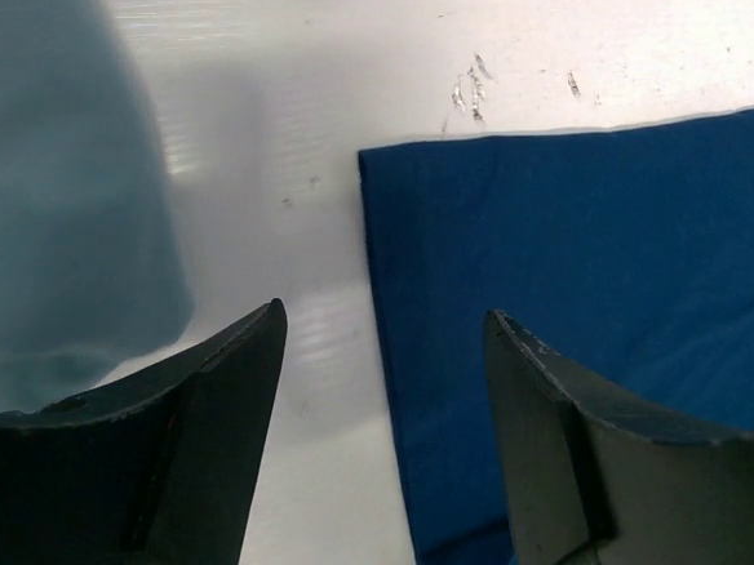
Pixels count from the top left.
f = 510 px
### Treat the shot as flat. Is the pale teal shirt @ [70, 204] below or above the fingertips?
Above.

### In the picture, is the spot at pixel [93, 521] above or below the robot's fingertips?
Below.

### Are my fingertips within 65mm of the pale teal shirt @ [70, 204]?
No.

